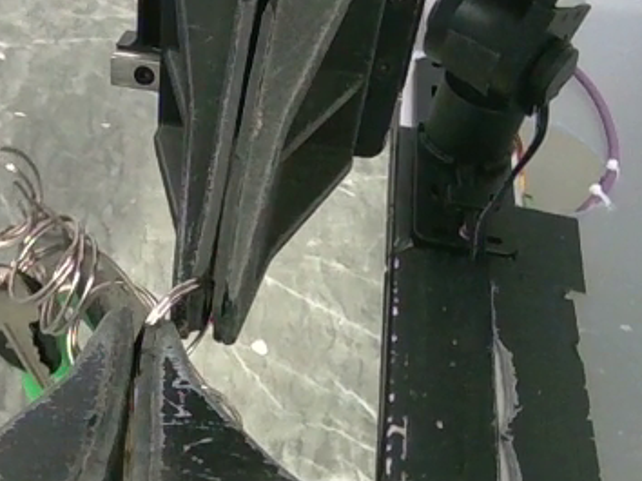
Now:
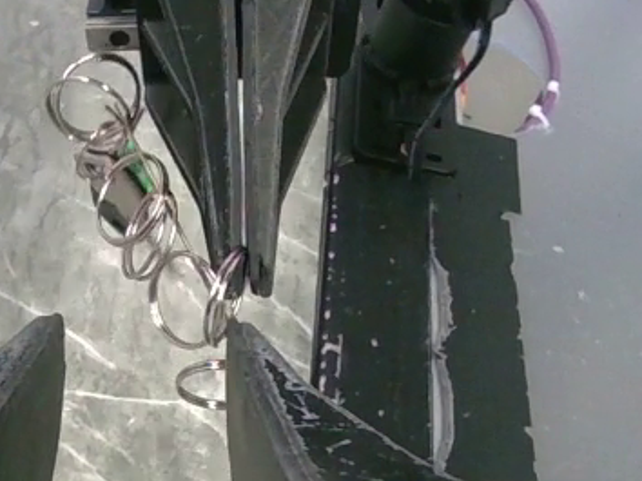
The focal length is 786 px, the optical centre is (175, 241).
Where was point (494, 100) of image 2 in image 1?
[554, 182]
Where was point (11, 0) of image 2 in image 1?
[85, 105]
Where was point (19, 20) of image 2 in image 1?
[92, 123]
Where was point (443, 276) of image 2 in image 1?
[507, 357]
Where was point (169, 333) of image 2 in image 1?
hidden
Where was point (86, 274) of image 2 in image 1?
hidden
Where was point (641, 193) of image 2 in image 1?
out of view
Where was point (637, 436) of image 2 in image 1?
out of view
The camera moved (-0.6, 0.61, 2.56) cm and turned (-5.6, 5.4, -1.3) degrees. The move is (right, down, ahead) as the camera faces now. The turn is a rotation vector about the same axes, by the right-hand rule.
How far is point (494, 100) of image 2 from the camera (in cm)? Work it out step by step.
Same point in image 1: (554, 182)
Lens distortion: small
With the camera's turn undone = (554, 182) rotated by (5.6, -5.4, 1.3) degrees = (472, 115)
Shift in x = 472 - 494 = -22 px
Pixels from centre = 472 - 175 = 297 px
Depth = (focal length × move right - pixels from centre × move ahead) / shift = (786 × (-0.6) - 297 × 2.56) / (-22) = (-471.6 - 760.32) / (-22) = -1231.92 / (-22) = 56.0 cm
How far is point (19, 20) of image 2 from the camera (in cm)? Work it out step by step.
Same point in image 1: (92, 123)
Lens distortion: small
With the camera's turn undone = (92, 123) rotated by (5.6, -5.4, 1.3) degrees = (17, 38)
Shift in y = 38 - 20 = 18 px
Pixels from centre = 38 - 241 = -203 px
Depth = (focal length × move down - pixels from centre × move ahead) / shift = (786 × 0.61 - (-203) × 2.56) / 18 = (479.46 - (-519.68)) / 18 = 999.14 / 18 = 55.5 cm
